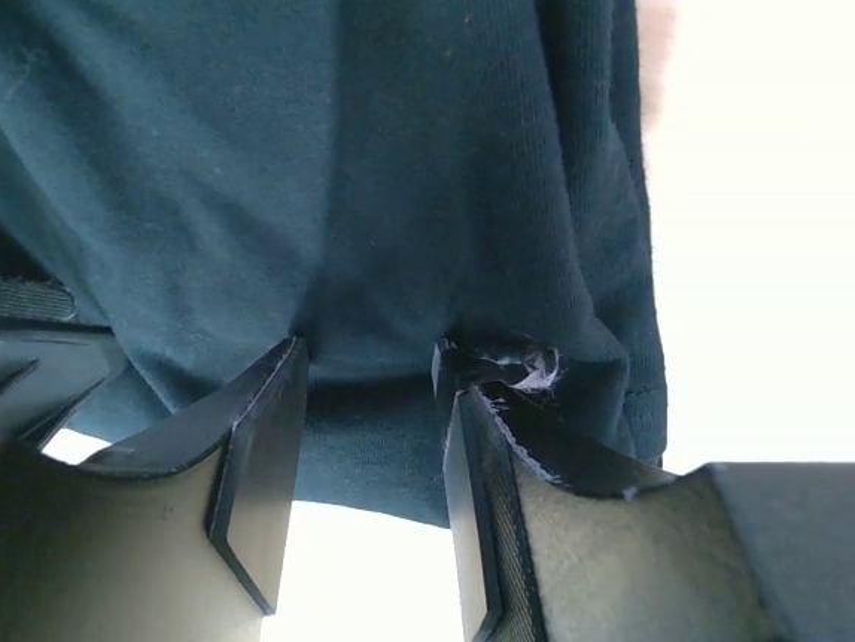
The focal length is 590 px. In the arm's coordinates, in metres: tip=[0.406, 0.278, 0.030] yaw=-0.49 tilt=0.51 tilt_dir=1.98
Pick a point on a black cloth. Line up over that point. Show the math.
Black cloth: at (356, 139)
Spot straight below the gripper: (369, 354)
Error right in the picture: about 0.000 m
Error up in the picture: about 0.058 m
Picture right, in the arm's axes = (cos(yaw), sin(yaw)) = (cos(-0.49), sin(-0.49)) = (0.882, -0.471)
Picture up, in the arm's axes = (-sin(yaw), cos(yaw)) = (0.471, 0.882)
Move = error right * picture right + error up * picture up = 0.000 * (0.882, -0.471) + 0.058 * (0.471, 0.882) = (0.027, 0.051) m
Target = tip + move = (0.406, 0.278) + (0.027, 0.051) = (0.433, 0.329) m
Distance to move = sqrt(0.027^2 + 0.051^2) = 0.058 m
Lined up already (within 0.02 m)? 0.058 >= 0.02, so no
